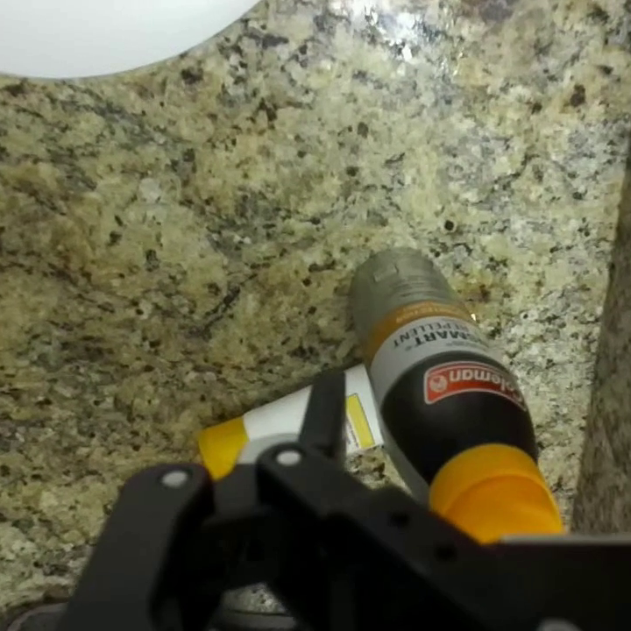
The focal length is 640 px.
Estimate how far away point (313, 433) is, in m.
0.127
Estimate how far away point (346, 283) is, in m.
0.338
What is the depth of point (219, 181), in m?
0.308
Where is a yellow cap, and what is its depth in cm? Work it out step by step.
Pixel: (223, 439)
Opposite edges: (202, 456), (247, 441)
Span in the image = sqrt((247 - 202)^2 + (456 - 441)^2) = 47 px
Actual span: about 2.4 cm
Depth = focal length * actual span / span in the image = 640 * 2.4 / 47 = 32.7 cm
